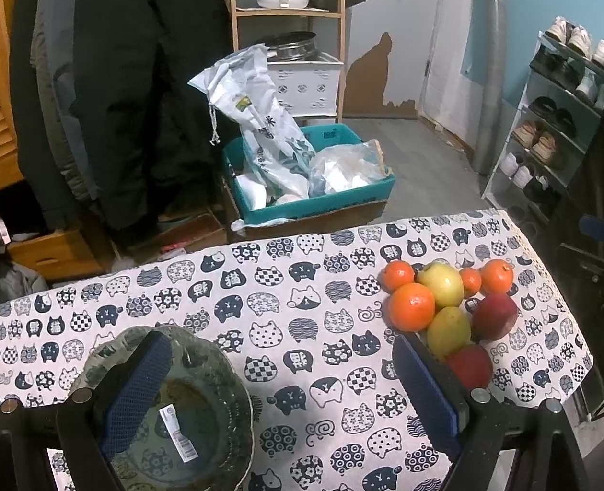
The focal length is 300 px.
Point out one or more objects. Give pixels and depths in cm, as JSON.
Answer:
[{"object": "bowl", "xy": [182, 437], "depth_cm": 26.3}]

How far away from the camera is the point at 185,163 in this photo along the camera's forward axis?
0.597 m

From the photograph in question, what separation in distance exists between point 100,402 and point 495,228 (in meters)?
0.647

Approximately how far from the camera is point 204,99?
0.512m

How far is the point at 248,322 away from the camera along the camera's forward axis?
0.350 meters

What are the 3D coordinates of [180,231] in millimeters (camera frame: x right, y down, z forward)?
(-339, -39, 774)

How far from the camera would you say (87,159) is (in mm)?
433

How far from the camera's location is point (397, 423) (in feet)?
0.963

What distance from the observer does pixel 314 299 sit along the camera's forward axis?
40.5 centimetres

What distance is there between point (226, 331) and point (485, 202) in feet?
4.490

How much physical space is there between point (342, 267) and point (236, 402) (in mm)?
253

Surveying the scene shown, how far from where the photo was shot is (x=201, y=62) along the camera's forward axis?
19.10 inches

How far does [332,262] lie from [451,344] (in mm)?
213

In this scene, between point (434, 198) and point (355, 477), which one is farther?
point (434, 198)

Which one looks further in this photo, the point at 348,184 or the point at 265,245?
the point at 348,184

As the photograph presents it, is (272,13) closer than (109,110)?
No

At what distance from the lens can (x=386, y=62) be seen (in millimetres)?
1467

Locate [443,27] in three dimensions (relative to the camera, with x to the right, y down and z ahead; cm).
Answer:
(89.3, -132.2, 127.0)
